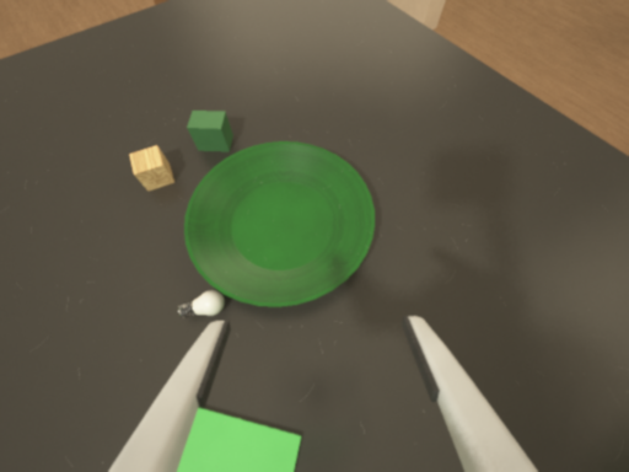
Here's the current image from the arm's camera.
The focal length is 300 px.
[request] Relative to my fingertips, how far to the side is the block at <151, 167>? Report lengths in mm.
[reply] left 157 mm
[request] Relative to my fingertips, how far to the side is the plate at <279, 224>? Report lengths in mm.
[reply] left 33 mm
[request] Relative to my fingertips, how far to the side is pixel <74, 389>? Report lengths in mm.
[reply] left 185 mm
